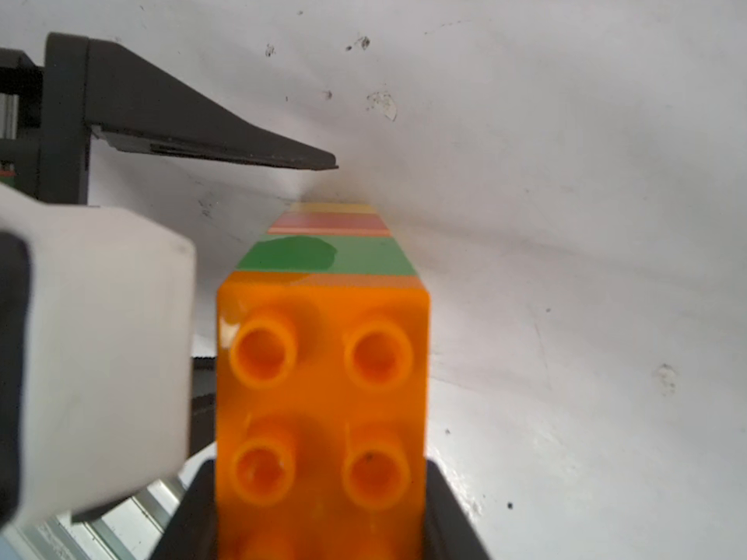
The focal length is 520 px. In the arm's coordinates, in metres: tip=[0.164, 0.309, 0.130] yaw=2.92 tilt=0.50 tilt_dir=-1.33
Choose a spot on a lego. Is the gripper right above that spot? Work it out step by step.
Lego: at (324, 369)
Going straight down, the gripper lands at: (320, 501)
Error right in the image ≈ 0.005 m
Error up in the image ≈ 0.029 m
Image right, in the arm's axes = (cos(yaw), sin(yaw)) = (cos(2.92), sin(2.92)) = (-0.976, 0.220)
Image up, in the arm's axes = (-sin(yaw), cos(yaw)) = (-0.220, -0.976)
Move = error right × image right + error up × image up = 0.005 × (-0.976, 0.220) + 0.029 × (-0.220, -0.976) = (-0.011, -0.027) m
Target = tip + move = (0.164, 0.309) + (-0.011, -0.027) = (0.153, 0.282) m
Length of the move = √((-0.011)² + (-0.027)²) = 0.029 m
Lined up (within 0.02 m)? 0.029 ≥ 0.02, so no
